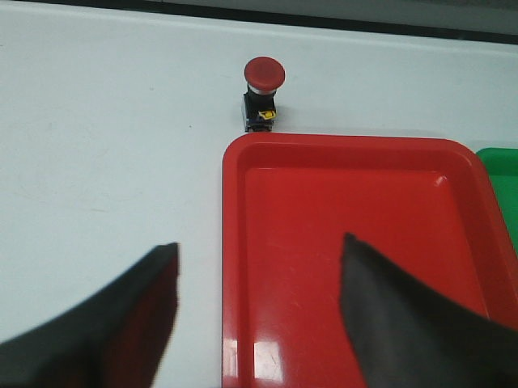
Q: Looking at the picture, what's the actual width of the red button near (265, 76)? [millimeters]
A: About 37 millimeters, judging by the image.
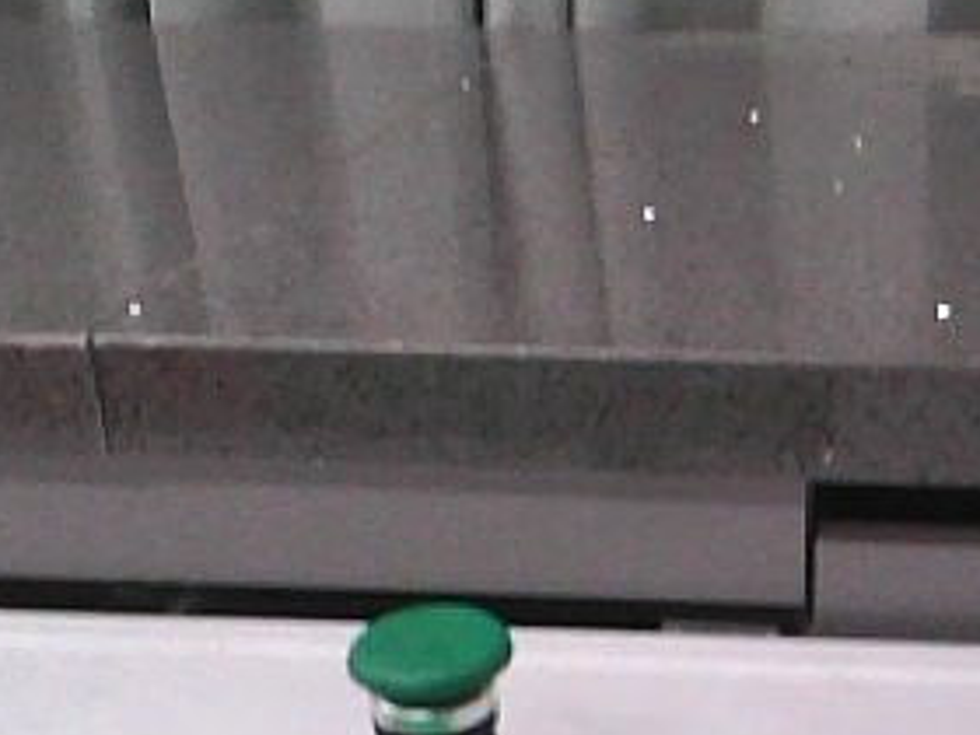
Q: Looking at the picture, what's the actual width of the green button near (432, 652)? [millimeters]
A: About 36 millimeters, judging by the image.
